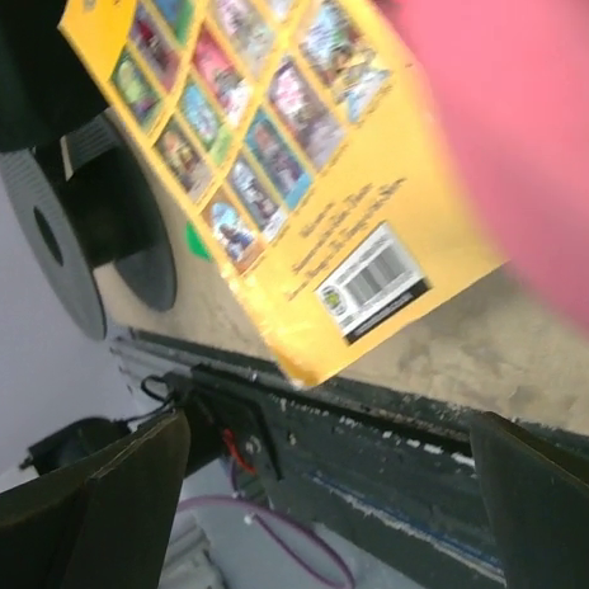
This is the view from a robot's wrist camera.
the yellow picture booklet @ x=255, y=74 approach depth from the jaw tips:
3.6 inches.
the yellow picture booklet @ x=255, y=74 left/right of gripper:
Left.
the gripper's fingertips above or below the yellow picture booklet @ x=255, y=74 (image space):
Below.
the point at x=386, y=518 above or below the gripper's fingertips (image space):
Below.
